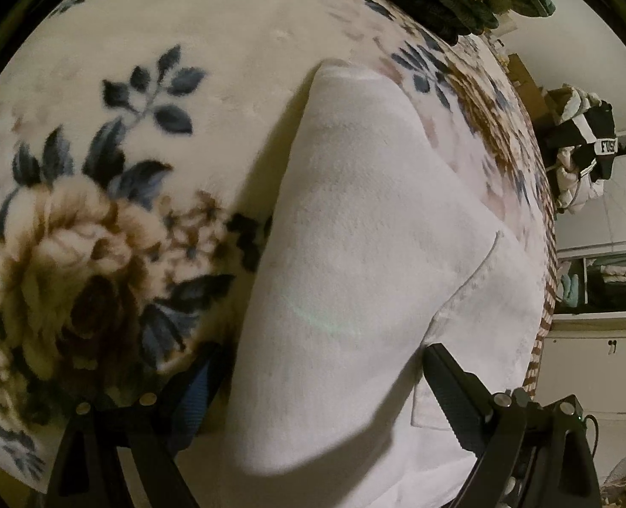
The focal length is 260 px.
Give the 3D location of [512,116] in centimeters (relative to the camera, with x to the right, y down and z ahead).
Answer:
(31.6, -22.9, 28.6)

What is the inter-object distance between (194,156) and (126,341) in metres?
0.08

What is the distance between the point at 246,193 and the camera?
0.11m

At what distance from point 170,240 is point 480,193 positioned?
227 millimetres

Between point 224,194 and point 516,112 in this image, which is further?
point 516,112

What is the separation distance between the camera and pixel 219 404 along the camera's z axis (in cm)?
9.4

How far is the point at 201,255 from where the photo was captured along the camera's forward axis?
0.316 ft

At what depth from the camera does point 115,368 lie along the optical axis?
74mm

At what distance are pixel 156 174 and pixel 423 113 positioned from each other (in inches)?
7.06

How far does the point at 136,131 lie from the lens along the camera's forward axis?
0.267 feet

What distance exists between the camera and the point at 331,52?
12.8cm

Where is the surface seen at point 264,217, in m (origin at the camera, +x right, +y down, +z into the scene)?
(-0.020, -0.015, 0.109)

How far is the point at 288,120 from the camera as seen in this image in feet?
0.38

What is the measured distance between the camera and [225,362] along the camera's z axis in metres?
0.10

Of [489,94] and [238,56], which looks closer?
[238,56]

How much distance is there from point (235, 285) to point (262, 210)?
33 mm

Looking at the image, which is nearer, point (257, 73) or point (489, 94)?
point (257, 73)
